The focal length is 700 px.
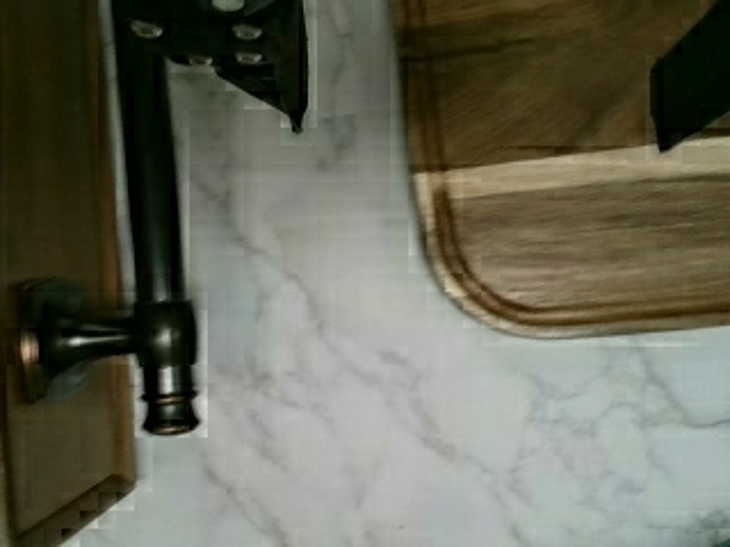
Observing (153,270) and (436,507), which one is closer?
(153,270)

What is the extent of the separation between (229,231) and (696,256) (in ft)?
0.759

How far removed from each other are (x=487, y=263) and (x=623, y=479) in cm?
12.9

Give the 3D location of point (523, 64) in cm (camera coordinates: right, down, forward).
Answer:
(7.7, -10.1, 34.5)

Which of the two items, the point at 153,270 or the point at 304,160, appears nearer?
the point at 153,270

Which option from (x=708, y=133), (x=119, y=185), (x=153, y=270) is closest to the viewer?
(x=153, y=270)

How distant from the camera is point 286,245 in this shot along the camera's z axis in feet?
1.209

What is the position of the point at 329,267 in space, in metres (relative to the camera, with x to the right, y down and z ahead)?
(-0.018, -0.003, 0.367)

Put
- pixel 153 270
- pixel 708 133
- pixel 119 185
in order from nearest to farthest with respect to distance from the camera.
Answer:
1. pixel 153 270
2. pixel 708 133
3. pixel 119 185

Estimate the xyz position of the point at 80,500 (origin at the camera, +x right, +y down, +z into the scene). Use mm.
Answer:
(-126, 101, 309)

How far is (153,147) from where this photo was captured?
28.8 centimetres

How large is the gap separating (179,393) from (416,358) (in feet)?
0.422

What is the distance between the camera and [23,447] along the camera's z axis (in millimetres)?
268

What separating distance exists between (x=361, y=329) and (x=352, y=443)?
0.060 metres

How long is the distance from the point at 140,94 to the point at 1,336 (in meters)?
0.110

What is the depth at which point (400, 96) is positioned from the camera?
36.3cm

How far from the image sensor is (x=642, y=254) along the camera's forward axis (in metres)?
0.343

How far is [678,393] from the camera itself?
1.172 ft

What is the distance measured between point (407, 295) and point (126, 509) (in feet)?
0.615

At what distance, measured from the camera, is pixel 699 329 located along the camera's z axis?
355mm

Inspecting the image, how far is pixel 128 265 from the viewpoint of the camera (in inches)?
14.50

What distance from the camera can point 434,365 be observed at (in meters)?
0.364
